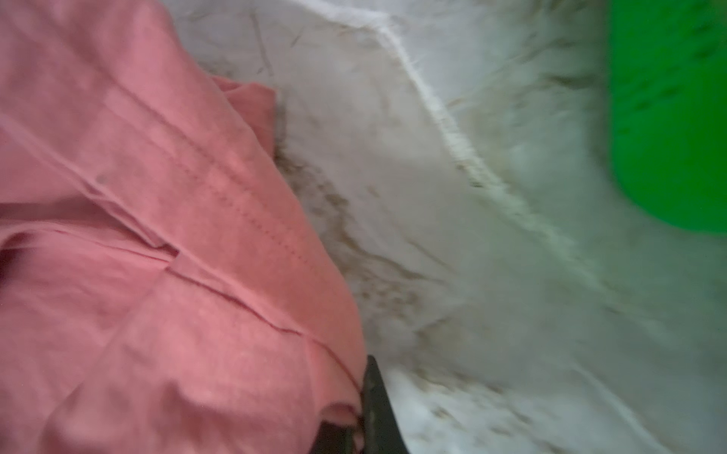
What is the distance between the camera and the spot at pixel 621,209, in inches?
4.8 in
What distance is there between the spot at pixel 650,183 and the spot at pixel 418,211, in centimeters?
9.4 cm
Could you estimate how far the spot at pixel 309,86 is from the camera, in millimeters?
154 mm
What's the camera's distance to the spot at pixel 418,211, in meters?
0.135 m
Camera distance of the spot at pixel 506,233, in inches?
5.0 in
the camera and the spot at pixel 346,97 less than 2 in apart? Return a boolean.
false
